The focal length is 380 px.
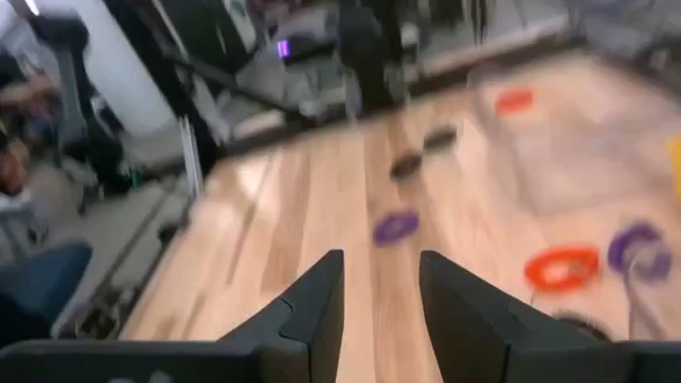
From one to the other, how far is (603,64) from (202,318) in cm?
67.3

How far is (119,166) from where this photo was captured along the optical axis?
817 millimetres

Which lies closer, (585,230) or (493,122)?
(585,230)

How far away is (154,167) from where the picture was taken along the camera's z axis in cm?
83.9

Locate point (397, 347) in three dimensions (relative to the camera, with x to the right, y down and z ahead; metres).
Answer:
(0.048, 0.132, 0.313)

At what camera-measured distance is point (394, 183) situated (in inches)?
20.05

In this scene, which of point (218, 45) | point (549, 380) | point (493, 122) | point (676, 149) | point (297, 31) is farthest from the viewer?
point (218, 45)

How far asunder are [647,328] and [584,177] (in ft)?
0.598

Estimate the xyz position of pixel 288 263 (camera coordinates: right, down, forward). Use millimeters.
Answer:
(-62, 86, 453)

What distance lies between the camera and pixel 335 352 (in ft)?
0.279

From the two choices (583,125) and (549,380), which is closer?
(549,380)

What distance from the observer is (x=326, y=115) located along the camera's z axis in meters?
0.734

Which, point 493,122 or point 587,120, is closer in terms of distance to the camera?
point 587,120

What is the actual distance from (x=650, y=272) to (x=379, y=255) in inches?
9.27

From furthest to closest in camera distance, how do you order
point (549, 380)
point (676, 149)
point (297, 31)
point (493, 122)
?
point (297, 31)
point (493, 122)
point (676, 149)
point (549, 380)

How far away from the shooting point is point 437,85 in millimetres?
706

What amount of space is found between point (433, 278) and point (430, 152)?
0.468m

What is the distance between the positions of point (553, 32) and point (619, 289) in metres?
0.575

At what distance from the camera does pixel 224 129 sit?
2.823 ft

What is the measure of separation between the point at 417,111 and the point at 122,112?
4.259 m

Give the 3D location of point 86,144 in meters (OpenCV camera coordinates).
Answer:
(-0.519, -0.097, 0.774)

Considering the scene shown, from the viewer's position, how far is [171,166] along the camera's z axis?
2.663ft

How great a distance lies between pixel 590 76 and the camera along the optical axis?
55.5 cm
